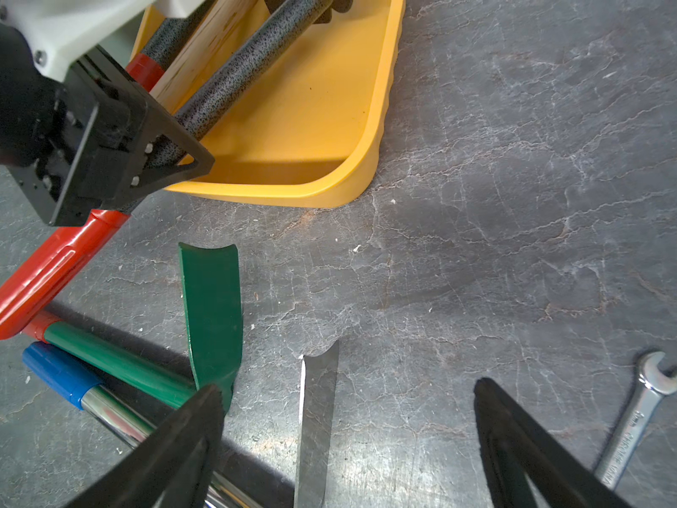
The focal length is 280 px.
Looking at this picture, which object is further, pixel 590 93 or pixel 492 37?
pixel 492 37

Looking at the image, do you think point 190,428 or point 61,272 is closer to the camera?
point 190,428

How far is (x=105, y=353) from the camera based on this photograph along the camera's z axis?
0.280 meters

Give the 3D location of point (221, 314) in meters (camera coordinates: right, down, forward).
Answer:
(-0.097, 0.046, 0.238)

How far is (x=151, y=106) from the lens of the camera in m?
0.166

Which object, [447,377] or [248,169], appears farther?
[248,169]

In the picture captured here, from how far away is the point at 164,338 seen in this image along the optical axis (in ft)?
0.941

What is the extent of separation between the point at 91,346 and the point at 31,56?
0.832ft

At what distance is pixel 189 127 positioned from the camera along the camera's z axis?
0.210 m

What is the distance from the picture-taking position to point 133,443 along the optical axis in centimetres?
24.7

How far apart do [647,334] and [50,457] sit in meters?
0.525

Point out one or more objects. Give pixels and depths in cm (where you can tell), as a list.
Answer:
- small hoe (236, 65): 20.8 cm
- storage box (387, 87)

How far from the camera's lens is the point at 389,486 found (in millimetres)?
203

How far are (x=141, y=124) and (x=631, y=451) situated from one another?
0.336 meters

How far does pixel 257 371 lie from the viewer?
0.819 ft

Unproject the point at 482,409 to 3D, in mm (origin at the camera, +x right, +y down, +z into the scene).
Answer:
(46, 46, 91)

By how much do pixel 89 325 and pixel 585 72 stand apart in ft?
1.706

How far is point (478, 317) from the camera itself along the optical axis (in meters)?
0.204
